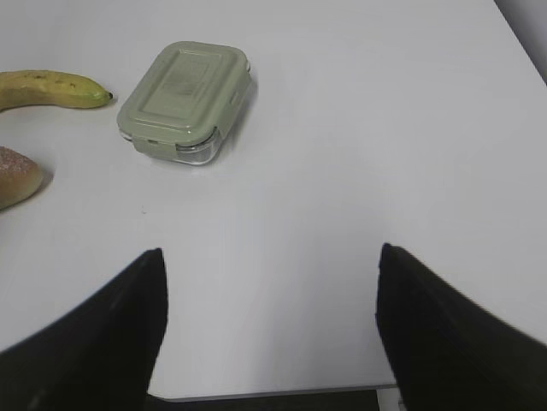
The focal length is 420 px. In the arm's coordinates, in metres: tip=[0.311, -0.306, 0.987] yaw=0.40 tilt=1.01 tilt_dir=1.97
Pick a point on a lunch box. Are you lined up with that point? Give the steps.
Lunch box: at (184, 102)
Going straight down, the gripper lands at: (268, 392)
Gap right in the picture ≈ -0.079 m
Gap up in the picture ≈ 0.249 m
Picture right, in the arm's axes = (cos(yaw), sin(yaw)) = (cos(0.40), sin(0.40)) = (0.921, 0.389)
Picture up, in the arm's axes = (-sin(yaw), cos(yaw)) = (-0.389, 0.921)
Move = gap right * picture right + gap up * picture up = -0.079 * (0.921, 0.389) + 0.249 * (-0.389, 0.921) = (-0.170, 0.199) m
Goal = tip + move = (0.311, -0.306) + (-0.170, 0.199) = (0.141, -0.107) m
Length of the move = sqrt((-0.170)^2 + 0.199^2) = 0.262 m
Lined up (within 0.02 m)? 0.262 >= 0.02, so no
